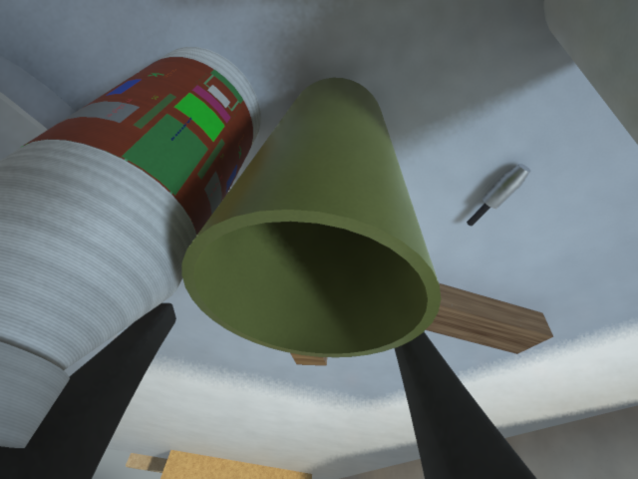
Q: dist the cup at <311, 262> to the plug at <501, 191> in centimeters? Tell me briefly.
A: Around 10.9 cm, point to point.
Q: From the camera, how far is the block at <488, 321> in centimeters? Answer in a sentence.
A: I'd estimate 22.4 cm.
Q: The bottle at <110, 218> is how far from the camera in centimeters? Answer in a sentence.
A: I'd estimate 6.8 cm.
Q: The spot at pixel <492, 279> is how far from the camera in centimeters? Answer in a sentence.
A: That's 22.1 cm.
Q: Estimate the distance between the camera and the plug at <501, 191>. [centimeters] Tell me briefly.
A: Roughly 15.6 cm.
